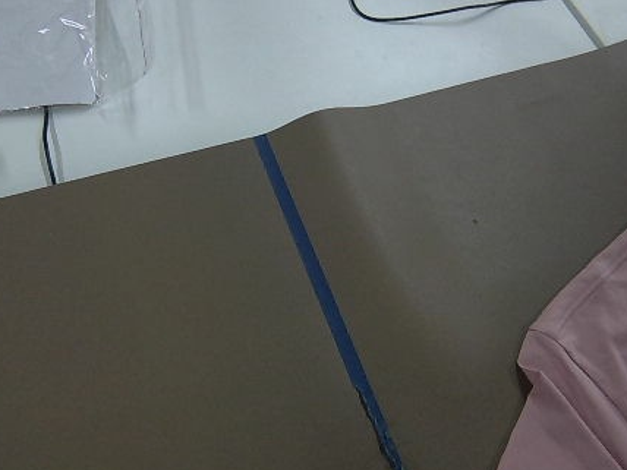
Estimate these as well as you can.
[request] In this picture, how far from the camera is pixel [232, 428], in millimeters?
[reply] approximately 397 mm
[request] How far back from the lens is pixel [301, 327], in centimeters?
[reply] approximately 43.1 cm
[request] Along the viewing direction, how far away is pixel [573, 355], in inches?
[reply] approximately 17.0 in
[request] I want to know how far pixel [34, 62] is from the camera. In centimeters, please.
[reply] approximately 64.9 cm
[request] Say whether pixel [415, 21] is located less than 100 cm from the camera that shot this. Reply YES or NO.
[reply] YES
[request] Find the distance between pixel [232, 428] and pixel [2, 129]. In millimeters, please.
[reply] approximately 381 mm
